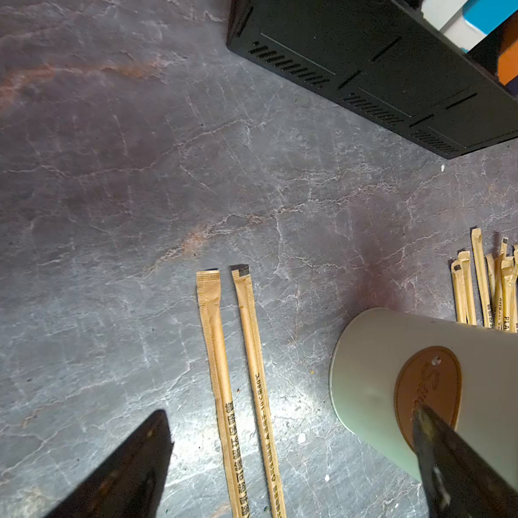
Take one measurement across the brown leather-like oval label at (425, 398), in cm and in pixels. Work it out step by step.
Physical size ≈ 3.8 cm
Edges: (394, 398), (460, 398)
Size in pixels = 460 - 394 = 66 px
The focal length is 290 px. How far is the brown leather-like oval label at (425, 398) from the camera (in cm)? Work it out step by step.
Distance = focal length × physical size / size in pixels = 290 × 3.8 / 66 = 16.7 cm
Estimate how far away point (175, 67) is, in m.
0.184
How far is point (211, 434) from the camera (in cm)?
19.1
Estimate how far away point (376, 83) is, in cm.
21.7
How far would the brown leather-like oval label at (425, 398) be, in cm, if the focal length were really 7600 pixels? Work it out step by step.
Distance = focal length × physical size / size in pixels = 7600 × 3.8 / 66 = 437.6 cm
